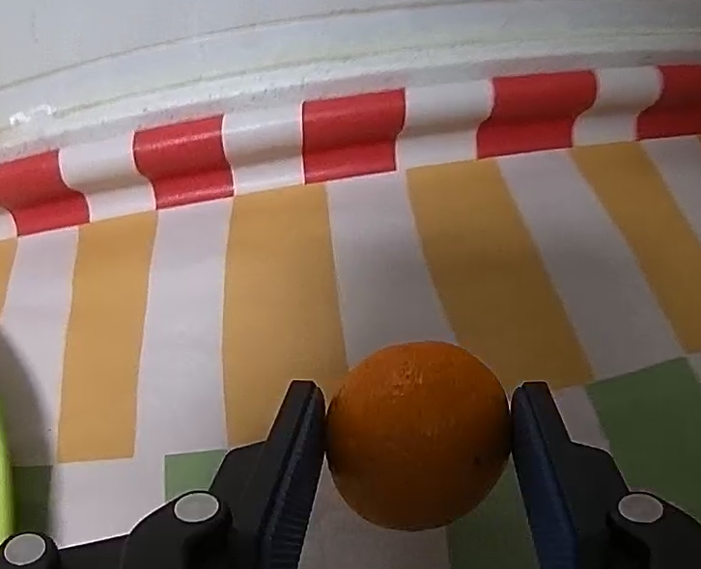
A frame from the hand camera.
Query: the depth at point (265,26), in cm?
Result: 20.9
Query: Is point (64,418) nearer to the point the photo was taken from than point (389,525)?
Result: no
Query: is point (617,113) further away than 16 centimeters from cam
Result: yes
Query: Between point (152,25) and point (326,551), which is further from where the shot was taken?
Result: point (152,25)
Query: If you stretched a string from point (64,418) straight to point (326,551), how long would it be, in cm?
Result: 9.7
